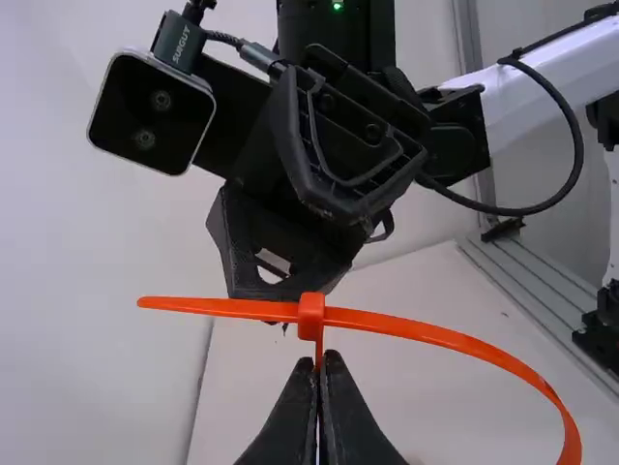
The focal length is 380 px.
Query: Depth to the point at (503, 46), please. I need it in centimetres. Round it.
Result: 84 centimetres
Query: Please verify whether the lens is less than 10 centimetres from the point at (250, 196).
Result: no
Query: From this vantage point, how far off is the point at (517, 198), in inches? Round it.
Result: 40 inches
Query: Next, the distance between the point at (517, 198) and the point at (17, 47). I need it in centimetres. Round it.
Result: 112 centimetres
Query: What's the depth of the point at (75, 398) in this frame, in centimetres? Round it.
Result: 48 centimetres
